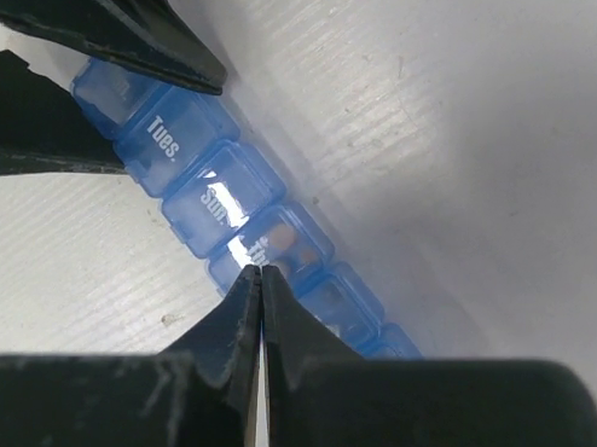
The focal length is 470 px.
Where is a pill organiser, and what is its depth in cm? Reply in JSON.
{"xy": [225, 204], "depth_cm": 16.6}
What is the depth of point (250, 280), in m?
0.129
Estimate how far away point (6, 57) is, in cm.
16.9
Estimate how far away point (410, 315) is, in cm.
17.2
